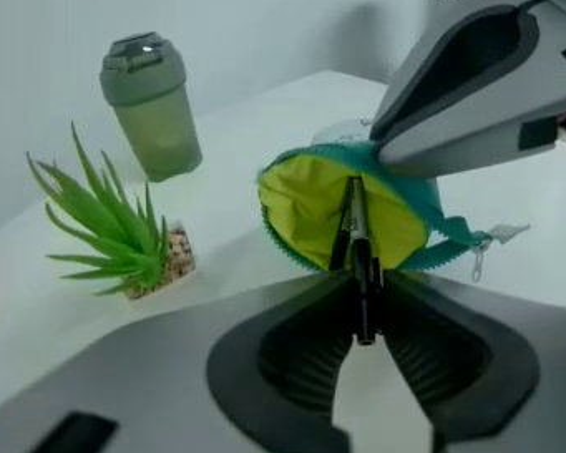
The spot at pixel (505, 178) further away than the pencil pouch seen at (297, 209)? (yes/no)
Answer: Yes
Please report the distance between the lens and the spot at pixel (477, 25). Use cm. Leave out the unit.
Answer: 6.3
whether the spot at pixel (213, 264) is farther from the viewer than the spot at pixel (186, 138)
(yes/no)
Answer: No
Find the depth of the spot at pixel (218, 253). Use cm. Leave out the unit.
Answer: 22.4
